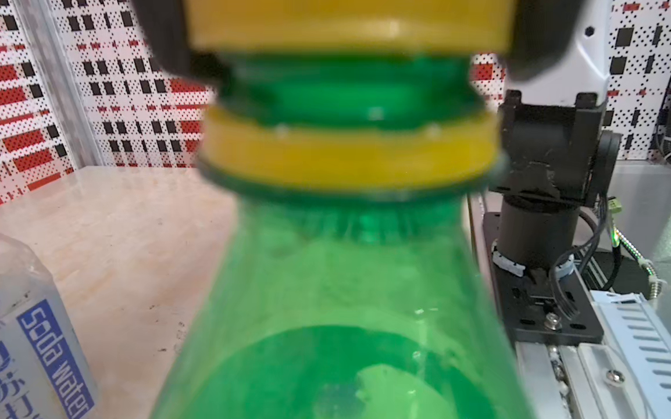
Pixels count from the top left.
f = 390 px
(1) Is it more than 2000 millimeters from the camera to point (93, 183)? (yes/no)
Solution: no
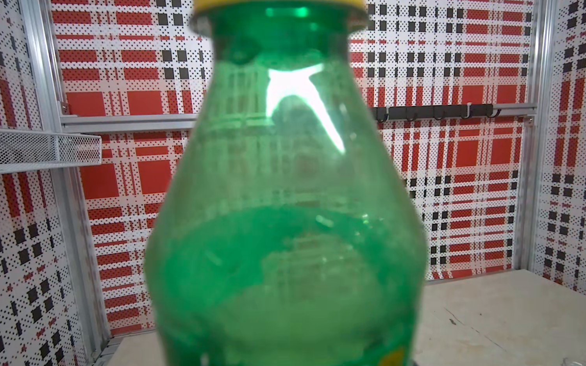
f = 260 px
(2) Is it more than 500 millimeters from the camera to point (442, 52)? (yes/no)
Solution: yes
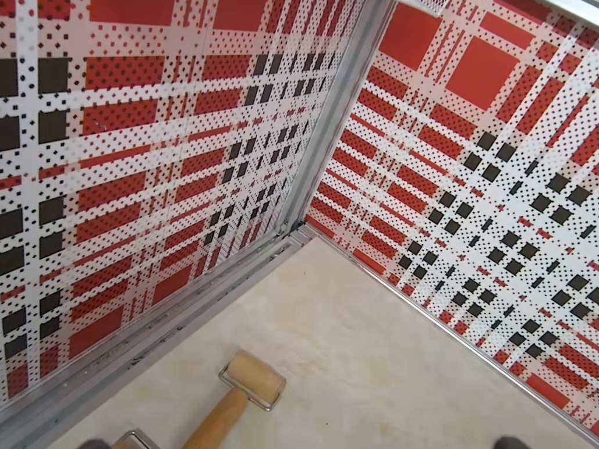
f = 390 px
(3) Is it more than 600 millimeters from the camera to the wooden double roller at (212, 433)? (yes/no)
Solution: no
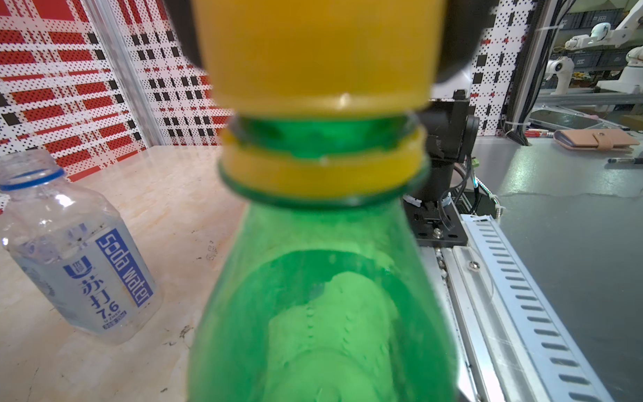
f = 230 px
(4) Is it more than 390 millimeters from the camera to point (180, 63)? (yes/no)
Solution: yes
